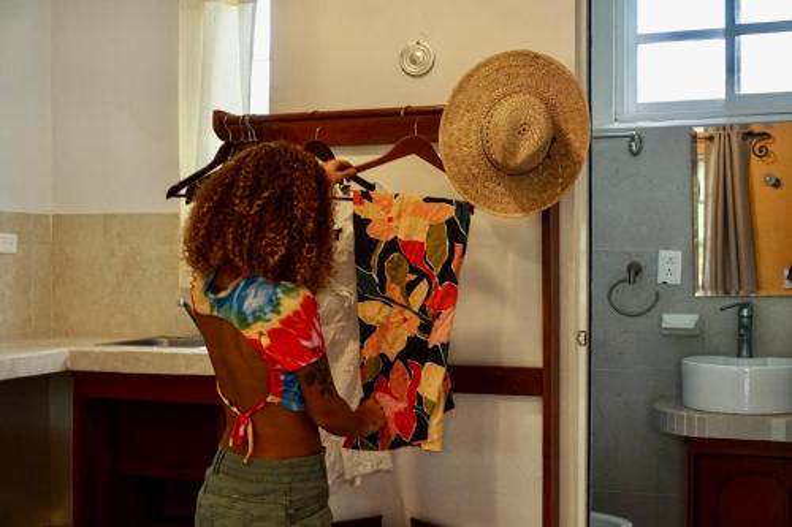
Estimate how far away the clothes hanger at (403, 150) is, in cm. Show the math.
Opposite edges: (352, 167), (443, 165)
True span ~ 23.6 cm
Apparent span = sqrt((443 - 352)**2 + (167 - 165)**2) = 91 px
Focal length ~ 810 px
Depth = focal length * true span / apparent span = 810 * 23.6 / 91 = 210.1 cm
